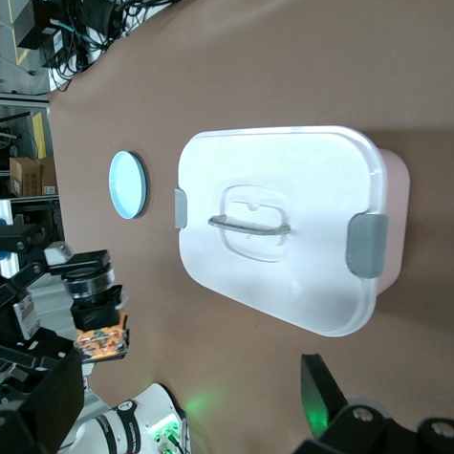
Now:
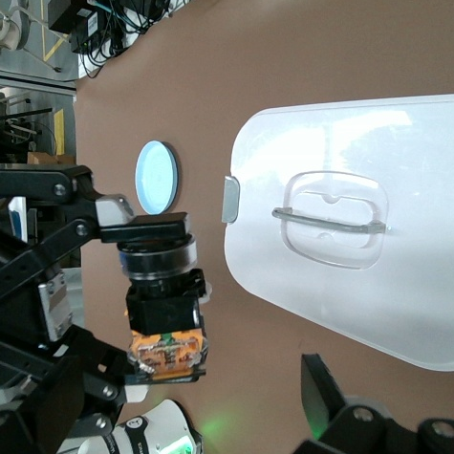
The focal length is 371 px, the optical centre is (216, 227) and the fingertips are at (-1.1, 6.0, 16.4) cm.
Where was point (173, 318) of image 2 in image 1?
[100, 319]
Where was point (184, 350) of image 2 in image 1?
[111, 338]
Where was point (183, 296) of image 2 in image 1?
[106, 305]
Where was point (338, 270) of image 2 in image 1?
[262, 264]
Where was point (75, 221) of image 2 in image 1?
[32, 264]
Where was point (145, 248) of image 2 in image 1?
[79, 277]
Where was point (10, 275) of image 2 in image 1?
out of view
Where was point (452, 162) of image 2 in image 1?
[328, 178]
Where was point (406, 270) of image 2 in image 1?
[305, 262]
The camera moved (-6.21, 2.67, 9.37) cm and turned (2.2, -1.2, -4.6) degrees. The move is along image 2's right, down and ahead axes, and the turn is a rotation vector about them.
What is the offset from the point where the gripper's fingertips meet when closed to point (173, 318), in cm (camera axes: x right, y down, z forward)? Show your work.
In image 1: (100, 319)
Lens distortion: small
Corrected for the turn = (100, 319) rotated by (-2.2, 1.2, 4.6) degrees = (100, 324)
Disparity in x = 100 - 173 = -73 px
Pixels from centre = 100 - 216 = -116 px
Depth = (focal length * move right - pixels from centre * move ahead) / disparity = (371 * (-6.21) - (-116) * 9.37) / (-73) = (-2303.91 - (-1086.92)) / (-73) = -1216.99 / (-73) = 16.7 cm
Right of the camera = (x - centre x) * depth / focal length = (173 - 216) * 16.7 / 371 = -1.9 cm
Down from the camera = (y - centre y) * depth / focal length = (318 - 227) * 16.7 / 371 = 4.1 cm
From the fingertips = (right, down, depth) - fingertips = (-1.9, 4.1, 16.7) - (-1.1, 6.0, 16.4) = (-0.8, -1.9, 0.3) cm
Would closing now pinch that exact spot? no
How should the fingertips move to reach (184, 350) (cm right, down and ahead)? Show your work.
In image 1: (111, 338)
Lens distortion: small
Corrected for the turn = (111, 338) rotated by (-2.2, 1.2, 4.6) degrees = (109, 344)
Disparity in x = 109 - 184 = -75 px
Pixels from centre = 109 - 216 = -107 px
Depth = (focal length * move right - pixels from centre * move ahead) / disparity = (371 * (-6.21) - (-107) * 9.37) / (-75) = (-2303.91 - (-1002.59)) / (-75) = -1301.32 / (-75) = 17.4 cm
Right of the camera = (x - centre x) * depth / focal length = (184 - 216) * 17.4 / 371 = -1.5 cm
Down from the camera = (y - centre y) * depth / focal length = (350 - 227) * 17.4 / 371 = 5.8 cm
From the fingertips = (right, down, depth) - fingertips = (-1.5, 5.8, 17.4) - (-1.1, 6.0, 16.4) = (-0.4, -0.2, 1.0) cm
Would closing now pinch that exact spot? maybe
